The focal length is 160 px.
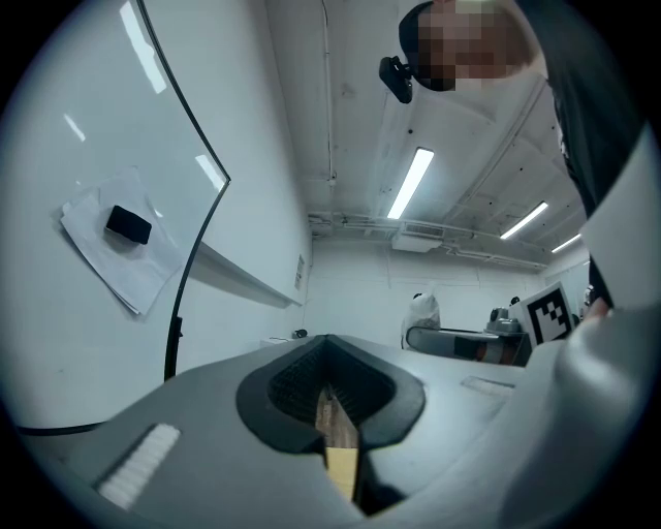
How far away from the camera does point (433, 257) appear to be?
3416 mm

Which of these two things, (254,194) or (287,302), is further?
(287,302)

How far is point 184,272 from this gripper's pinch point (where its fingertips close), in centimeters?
54.8

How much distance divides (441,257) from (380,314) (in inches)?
85.65

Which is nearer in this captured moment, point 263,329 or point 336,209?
point 263,329

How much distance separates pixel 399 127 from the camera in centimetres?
147.7

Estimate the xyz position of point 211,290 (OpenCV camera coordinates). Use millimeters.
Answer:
(-758, 178, 862)

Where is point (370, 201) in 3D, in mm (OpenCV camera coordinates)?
(763, -1128, 2696)

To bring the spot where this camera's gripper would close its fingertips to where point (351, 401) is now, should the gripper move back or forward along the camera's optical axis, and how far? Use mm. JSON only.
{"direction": "back", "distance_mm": 35}

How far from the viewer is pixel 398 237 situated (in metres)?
3.001

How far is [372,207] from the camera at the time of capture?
2.810 metres

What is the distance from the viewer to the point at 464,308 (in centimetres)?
296.2

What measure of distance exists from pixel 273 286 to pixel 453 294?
3.900 metres

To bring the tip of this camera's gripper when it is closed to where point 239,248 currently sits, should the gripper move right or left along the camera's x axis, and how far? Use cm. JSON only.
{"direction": "left", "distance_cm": 58.1}

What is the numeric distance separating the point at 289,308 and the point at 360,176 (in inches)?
98.11

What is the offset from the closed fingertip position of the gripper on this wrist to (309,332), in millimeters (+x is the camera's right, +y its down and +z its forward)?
(-381, 1282, 2755)

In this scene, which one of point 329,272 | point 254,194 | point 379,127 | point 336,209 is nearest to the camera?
point 254,194

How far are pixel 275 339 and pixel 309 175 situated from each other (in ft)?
6.861

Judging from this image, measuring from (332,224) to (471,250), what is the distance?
3336mm

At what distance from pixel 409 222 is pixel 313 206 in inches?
70.44

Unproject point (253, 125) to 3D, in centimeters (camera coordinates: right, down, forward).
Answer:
(-52.2, -96.3, 81.2)

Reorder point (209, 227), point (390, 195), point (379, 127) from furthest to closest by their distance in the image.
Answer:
1. point (390, 195)
2. point (379, 127)
3. point (209, 227)

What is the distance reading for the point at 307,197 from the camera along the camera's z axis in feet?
8.101

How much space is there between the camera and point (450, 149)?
5.143 feet

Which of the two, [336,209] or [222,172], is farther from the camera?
[336,209]

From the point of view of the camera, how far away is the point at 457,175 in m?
1.905

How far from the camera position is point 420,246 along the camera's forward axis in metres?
3.094
